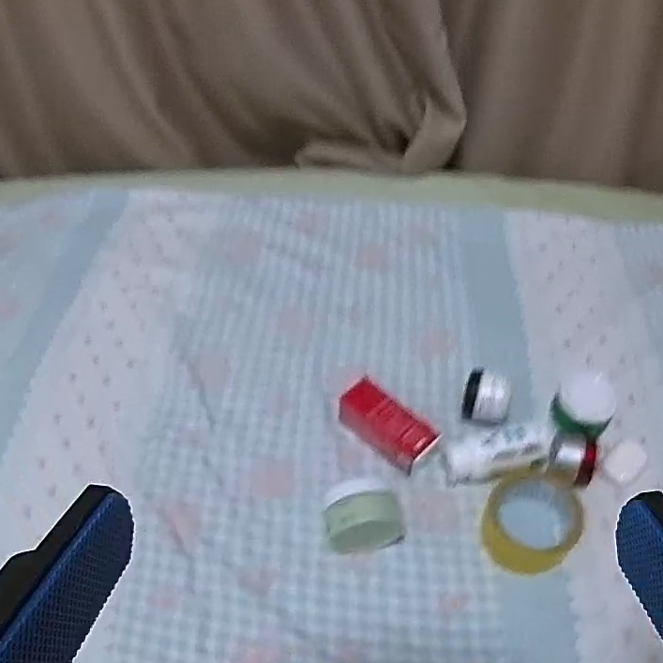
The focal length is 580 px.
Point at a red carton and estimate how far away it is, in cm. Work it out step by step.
Pixel: (387, 414)
Opposite edges: (345, 391), (427, 456)
Span in pixels = √((427 − 345)² + (456 − 391)²) = 105 px
True span ≈ 10.7 cm
Depth = focal length × true span ÷ span in pixels = 580 × 10.7 ÷ 105 = 59.1 cm
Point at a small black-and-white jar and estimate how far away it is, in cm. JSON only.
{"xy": [486, 396], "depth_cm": 58.2}
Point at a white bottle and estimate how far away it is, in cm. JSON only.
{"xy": [492, 452], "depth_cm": 54.2}
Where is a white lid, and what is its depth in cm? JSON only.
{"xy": [584, 405], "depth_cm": 57.2}
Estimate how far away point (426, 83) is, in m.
0.832
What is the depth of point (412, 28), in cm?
74.8
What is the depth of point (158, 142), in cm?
91.4
